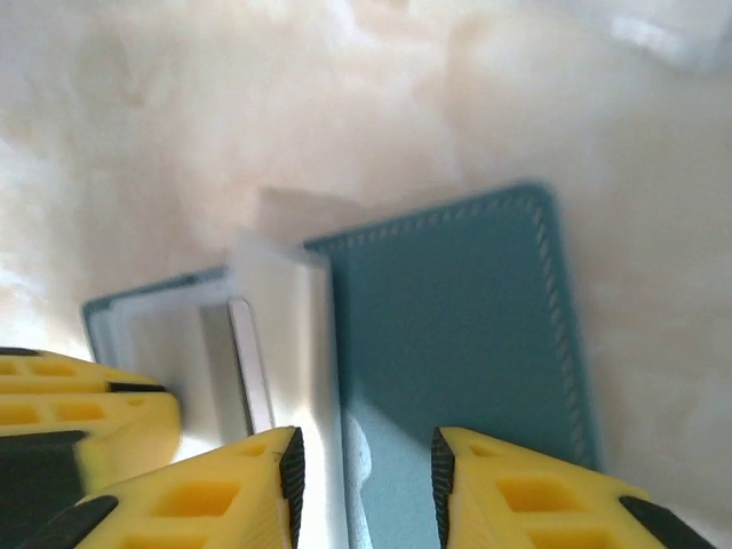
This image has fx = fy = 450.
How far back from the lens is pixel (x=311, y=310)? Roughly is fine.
Roughly 4 inches.
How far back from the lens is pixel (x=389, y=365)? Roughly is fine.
Roughly 4 inches.
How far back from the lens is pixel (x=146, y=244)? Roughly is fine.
Roughly 6 inches.
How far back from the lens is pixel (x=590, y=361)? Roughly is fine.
Roughly 3 inches.
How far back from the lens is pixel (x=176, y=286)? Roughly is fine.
Roughly 5 inches.
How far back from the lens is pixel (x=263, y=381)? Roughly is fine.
Roughly 5 inches.
